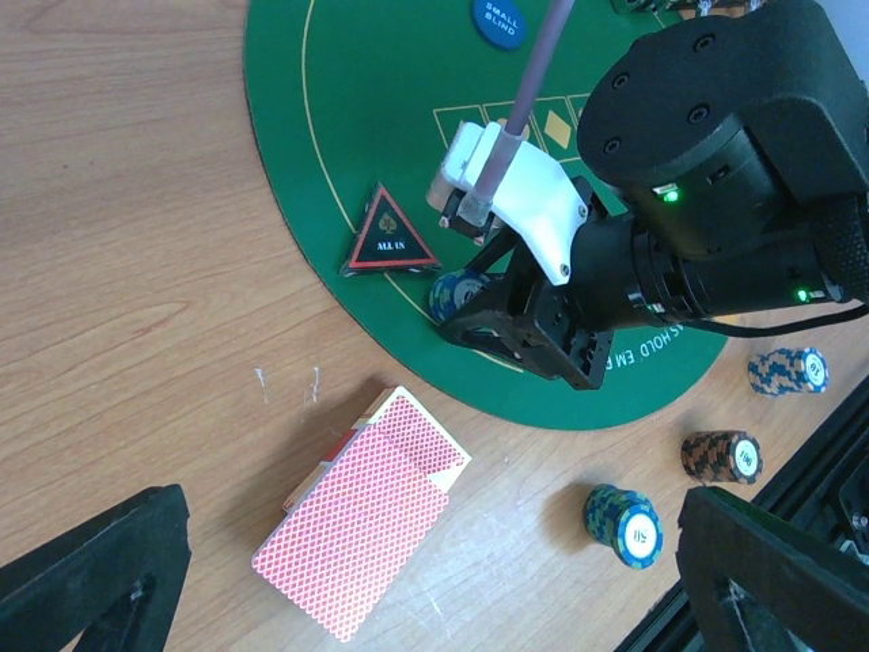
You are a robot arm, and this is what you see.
1. If the gripper and the blue disc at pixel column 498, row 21 were listed in the camera's left-to-right order, would the blue disc come first? Answer in JSON.
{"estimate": "no"}
2. If the gripper moved a little to the left in this view, would it get closer to the blue disc? Answer in JSON.
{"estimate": "no"}
